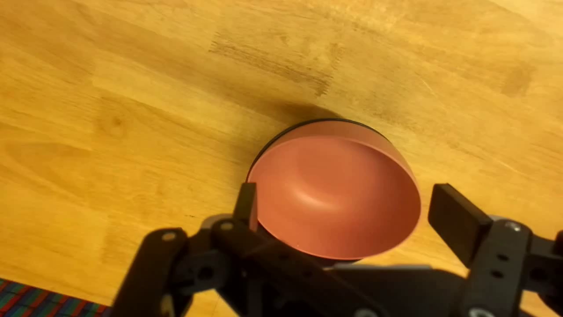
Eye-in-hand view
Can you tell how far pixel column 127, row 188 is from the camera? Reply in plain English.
I'd say 16.1 inches.
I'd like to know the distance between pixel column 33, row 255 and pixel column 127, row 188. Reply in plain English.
Estimated: 6.5 inches.
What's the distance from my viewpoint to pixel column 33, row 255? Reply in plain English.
About 17.0 inches.
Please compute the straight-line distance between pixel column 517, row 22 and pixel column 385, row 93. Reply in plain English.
Estimated: 6.2 inches.
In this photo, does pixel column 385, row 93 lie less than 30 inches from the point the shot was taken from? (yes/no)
Yes
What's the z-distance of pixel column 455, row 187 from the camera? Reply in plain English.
Pixel column 455, row 187 sits about 16.7 inches away.
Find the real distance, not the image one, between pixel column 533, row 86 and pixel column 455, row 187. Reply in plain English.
Around 5.8 inches, point to point.
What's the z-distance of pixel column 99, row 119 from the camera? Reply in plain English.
About 15.0 inches.
